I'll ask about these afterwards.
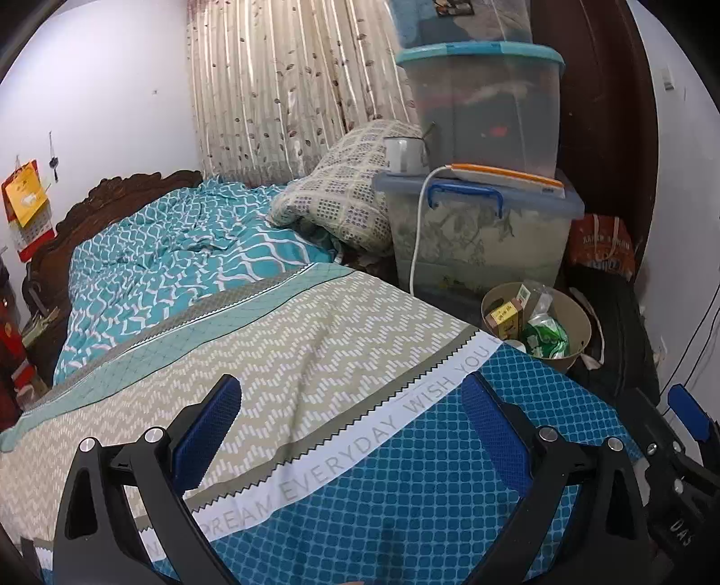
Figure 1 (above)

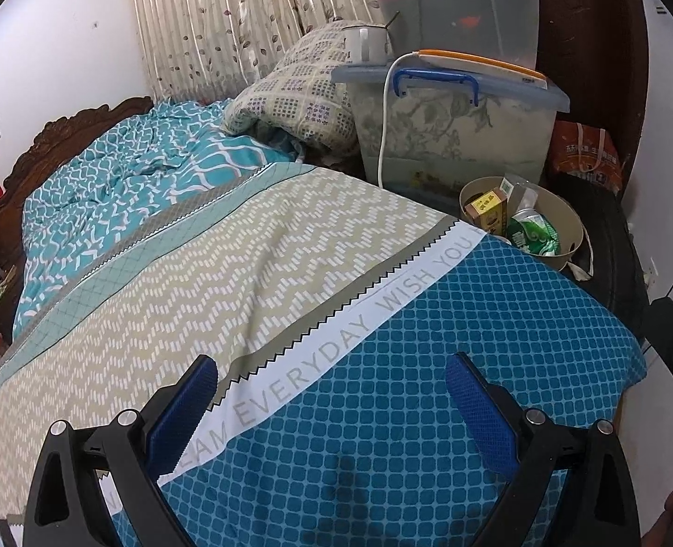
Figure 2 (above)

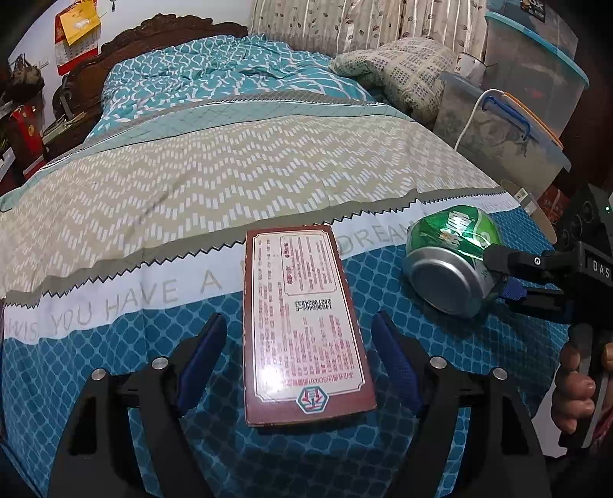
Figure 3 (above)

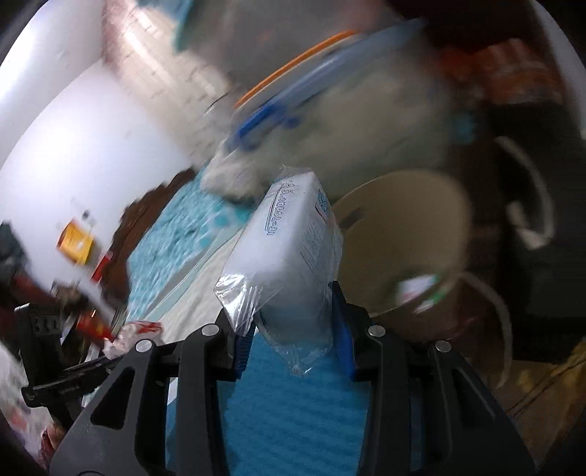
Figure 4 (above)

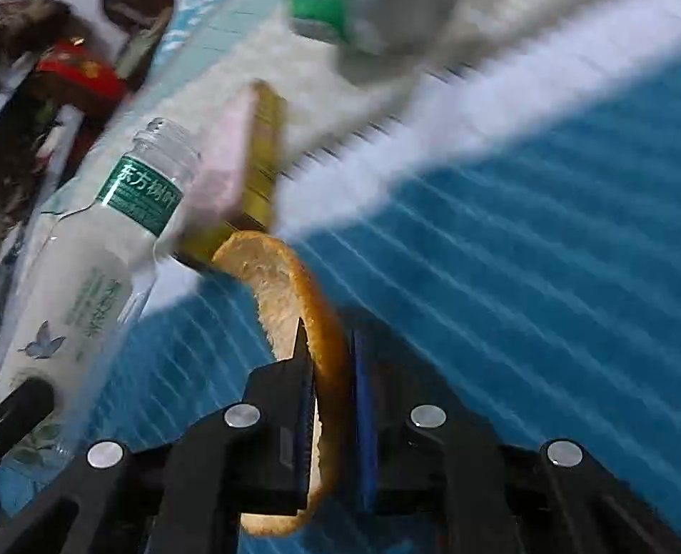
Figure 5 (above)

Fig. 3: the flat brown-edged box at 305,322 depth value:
0.11 meters
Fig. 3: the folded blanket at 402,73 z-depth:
0.50 meters
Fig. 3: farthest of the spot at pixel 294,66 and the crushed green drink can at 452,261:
the spot at pixel 294,66
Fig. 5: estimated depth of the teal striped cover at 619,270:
0.11 meters
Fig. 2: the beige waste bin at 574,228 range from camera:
0.33 meters
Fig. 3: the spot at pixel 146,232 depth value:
0.18 meters
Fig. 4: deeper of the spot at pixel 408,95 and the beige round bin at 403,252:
the beige round bin at 403,252
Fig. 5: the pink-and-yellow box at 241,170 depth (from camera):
0.23 meters
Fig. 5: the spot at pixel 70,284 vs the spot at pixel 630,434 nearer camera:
the spot at pixel 630,434
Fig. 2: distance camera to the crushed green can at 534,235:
0.35 meters
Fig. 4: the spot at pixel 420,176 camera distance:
0.24 meters
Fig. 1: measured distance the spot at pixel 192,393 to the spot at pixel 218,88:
2.21 meters
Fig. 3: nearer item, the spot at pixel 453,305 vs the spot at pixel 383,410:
the spot at pixel 383,410
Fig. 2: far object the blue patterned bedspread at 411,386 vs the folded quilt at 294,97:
the folded quilt
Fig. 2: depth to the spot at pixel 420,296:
0.27 meters
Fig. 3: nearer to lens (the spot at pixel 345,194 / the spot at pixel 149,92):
the spot at pixel 345,194
